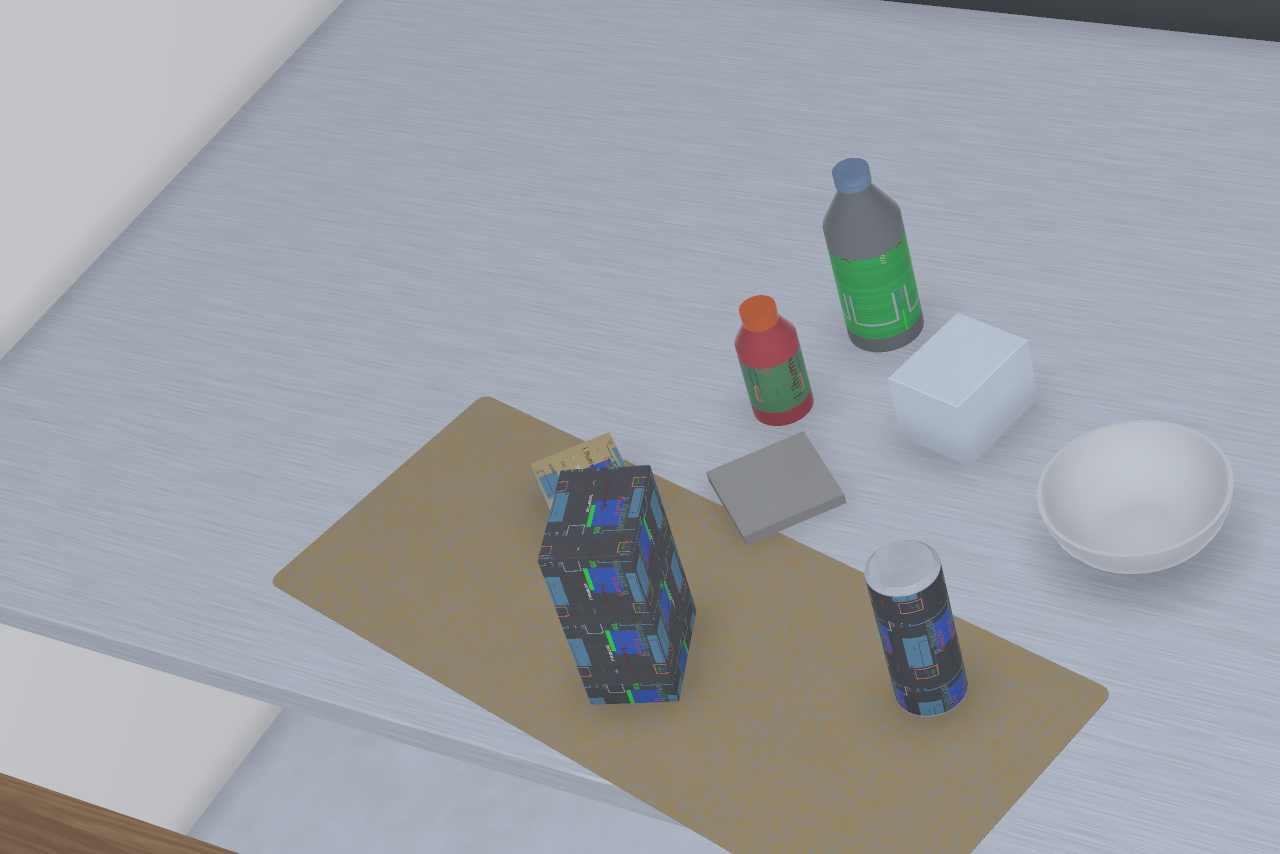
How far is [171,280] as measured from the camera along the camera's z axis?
2.460m

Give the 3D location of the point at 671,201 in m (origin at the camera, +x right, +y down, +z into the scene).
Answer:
(0.029, -0.207, 2.364)

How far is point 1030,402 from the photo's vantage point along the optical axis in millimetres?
2045

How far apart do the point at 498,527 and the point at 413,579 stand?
0.082m

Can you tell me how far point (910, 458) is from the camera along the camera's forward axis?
2038 millimetres

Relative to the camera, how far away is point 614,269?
230.9 cm

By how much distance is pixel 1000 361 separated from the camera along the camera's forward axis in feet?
6.557

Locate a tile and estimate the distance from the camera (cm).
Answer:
[775, 487], 203.4 cm

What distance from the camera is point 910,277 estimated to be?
2.110 m

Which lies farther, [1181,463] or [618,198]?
[618,198]

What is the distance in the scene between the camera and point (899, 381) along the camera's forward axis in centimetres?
200.9

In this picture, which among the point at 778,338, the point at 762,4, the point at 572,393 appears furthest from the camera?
the point at 762,4

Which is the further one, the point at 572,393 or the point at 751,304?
the point at 572,393

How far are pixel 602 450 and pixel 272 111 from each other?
29.02 inches

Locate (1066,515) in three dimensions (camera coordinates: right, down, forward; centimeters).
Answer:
(32.0, 6.6, 192.6)

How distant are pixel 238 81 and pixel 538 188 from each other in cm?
40.8

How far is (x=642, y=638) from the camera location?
6.102 ft

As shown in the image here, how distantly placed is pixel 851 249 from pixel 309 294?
576 millimetres
